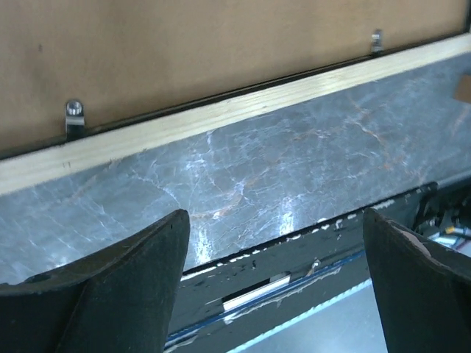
To get my fingers lined up with the small metal clip at column 75, row 118, which way and how far do I move sideways, in inches? Number only. Positive means left. Answer: 3.8
remaining gripper advance to the small metal clip at column 75, row 118, in inches? Number only. Answer: 1.5
